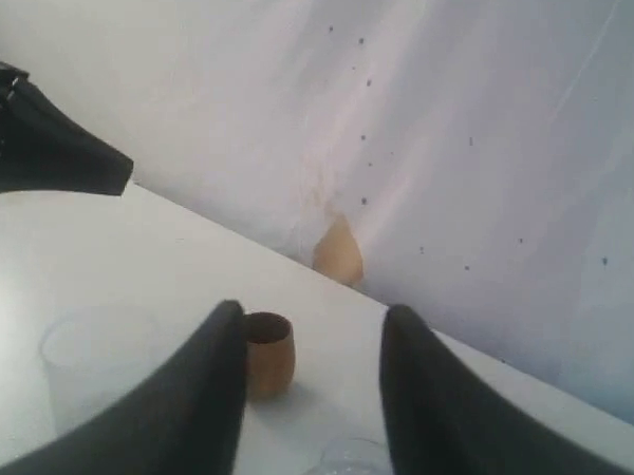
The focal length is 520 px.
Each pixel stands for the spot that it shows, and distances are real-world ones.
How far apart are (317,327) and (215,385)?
0.694m

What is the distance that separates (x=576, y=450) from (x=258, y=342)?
59.1 cm

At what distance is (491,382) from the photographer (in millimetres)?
678

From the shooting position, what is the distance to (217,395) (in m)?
0.088

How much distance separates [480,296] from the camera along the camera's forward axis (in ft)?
2.456

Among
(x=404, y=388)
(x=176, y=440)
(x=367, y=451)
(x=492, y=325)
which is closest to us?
(x=176, y=440)

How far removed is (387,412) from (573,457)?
49 mm

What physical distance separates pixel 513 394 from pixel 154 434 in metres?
0.667

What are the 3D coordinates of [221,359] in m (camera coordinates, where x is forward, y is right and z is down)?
(0.091, -0.017, 0.021)

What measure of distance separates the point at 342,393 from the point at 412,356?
57.0 centimetres

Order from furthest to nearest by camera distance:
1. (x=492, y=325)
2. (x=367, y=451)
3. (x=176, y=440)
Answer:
(x=492, y=325) → (x=367, y=451) → (x=176, y=440)

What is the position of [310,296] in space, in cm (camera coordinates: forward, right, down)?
(85.7, -1.1, 9.6)

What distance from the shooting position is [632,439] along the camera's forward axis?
0.595 metres

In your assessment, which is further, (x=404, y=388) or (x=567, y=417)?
(x=567, y=417)

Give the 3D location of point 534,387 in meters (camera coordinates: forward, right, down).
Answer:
(0.674, 0.273, 0.189)

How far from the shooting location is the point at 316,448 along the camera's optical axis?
0.554 metres

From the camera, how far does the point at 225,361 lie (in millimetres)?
93

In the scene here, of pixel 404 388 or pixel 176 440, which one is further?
pixel 404 388

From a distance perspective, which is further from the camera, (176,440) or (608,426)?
(608,426)

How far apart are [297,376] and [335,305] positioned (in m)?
0.192

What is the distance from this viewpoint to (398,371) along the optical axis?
0.333 ft

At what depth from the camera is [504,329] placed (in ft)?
2.413

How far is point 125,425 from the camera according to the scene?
0.228 feet
